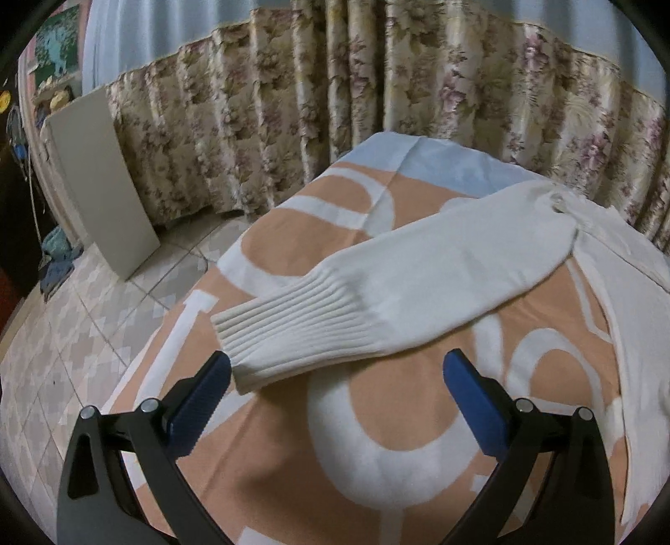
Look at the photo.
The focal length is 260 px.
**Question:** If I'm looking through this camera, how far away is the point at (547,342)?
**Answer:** 5.5 inches

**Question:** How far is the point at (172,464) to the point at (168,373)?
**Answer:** 3.9 inches

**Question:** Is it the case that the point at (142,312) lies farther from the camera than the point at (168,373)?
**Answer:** yep

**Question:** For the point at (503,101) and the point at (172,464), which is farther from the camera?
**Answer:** the point at (503,101)

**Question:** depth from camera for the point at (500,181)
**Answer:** 12.8 inches

